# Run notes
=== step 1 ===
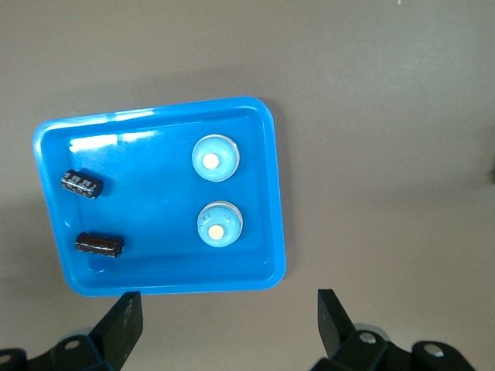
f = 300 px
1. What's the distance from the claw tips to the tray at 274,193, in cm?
23.3 cm
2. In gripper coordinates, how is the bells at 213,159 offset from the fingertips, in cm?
3.2 cm left / 6.9 cm up / 22.0 cm forward
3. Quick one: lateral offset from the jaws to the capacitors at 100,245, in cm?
19.9 cm left
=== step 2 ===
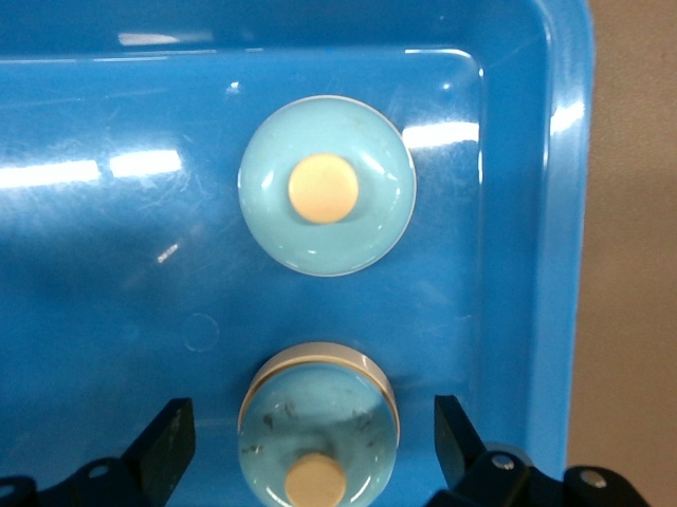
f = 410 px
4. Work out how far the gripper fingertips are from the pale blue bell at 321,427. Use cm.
3.0 cm
